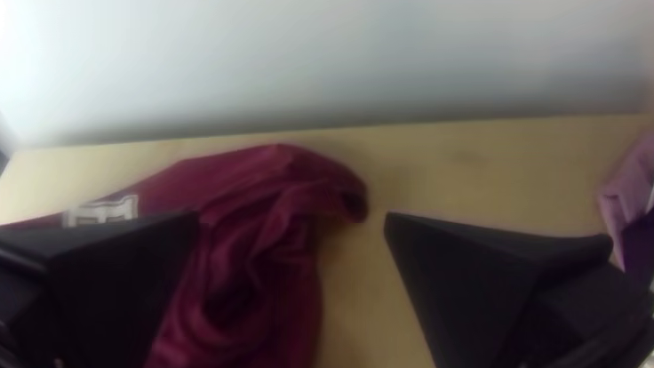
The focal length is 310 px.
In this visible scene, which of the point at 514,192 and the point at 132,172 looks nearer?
the point at 514,192

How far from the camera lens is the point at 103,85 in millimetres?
407

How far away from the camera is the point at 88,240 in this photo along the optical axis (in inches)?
1.95

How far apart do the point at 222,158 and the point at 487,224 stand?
8.33 inches

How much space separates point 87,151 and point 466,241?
49.1 cm

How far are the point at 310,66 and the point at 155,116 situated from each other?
0.974ft

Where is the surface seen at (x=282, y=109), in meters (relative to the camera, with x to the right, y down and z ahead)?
(-0.062, -0.103, 0.414)

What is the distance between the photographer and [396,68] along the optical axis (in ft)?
1.113

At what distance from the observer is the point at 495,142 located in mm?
238

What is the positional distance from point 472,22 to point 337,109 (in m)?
0.211

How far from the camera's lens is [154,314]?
0.237ft

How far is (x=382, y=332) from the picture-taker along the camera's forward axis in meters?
0.180

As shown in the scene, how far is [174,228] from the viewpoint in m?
0.086

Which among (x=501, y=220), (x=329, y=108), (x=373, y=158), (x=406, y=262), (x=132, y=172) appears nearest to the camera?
(x=406, y=262)

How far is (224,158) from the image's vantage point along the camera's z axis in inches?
9.24

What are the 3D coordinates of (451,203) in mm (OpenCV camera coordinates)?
(95, 17, 219)

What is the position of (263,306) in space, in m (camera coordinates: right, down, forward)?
(-0.041, 0.084, 0.193)

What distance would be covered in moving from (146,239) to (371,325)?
15.8cm

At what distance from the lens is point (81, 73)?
384 mm

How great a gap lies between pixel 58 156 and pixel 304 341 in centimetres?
50.5

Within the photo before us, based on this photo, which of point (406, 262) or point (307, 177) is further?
point (307, 177)

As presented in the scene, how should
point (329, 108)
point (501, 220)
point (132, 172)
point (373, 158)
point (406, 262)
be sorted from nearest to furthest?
1. point (406, 262)
2. point (501, 220)
3. point (373, 158)
4. point (132, 172)
5. point (329, 108)

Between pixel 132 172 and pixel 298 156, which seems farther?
pixel 132 172
